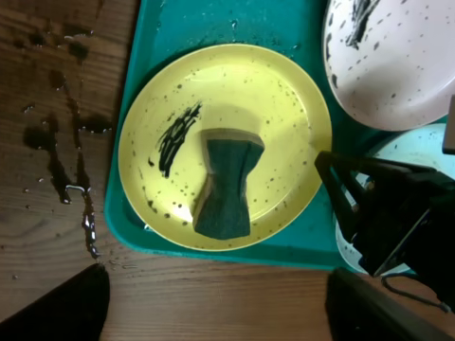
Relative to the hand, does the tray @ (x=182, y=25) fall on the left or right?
left
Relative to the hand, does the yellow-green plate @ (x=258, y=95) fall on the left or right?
right
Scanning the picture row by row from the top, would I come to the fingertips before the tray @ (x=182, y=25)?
no
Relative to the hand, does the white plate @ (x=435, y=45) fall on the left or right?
right
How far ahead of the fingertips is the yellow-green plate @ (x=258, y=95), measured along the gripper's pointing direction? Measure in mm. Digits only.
194
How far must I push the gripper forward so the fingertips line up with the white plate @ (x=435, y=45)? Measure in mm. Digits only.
230
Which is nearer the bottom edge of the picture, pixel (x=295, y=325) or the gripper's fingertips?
pixel (x=295, y=325)
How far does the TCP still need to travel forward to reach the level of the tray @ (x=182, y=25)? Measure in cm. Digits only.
18.6
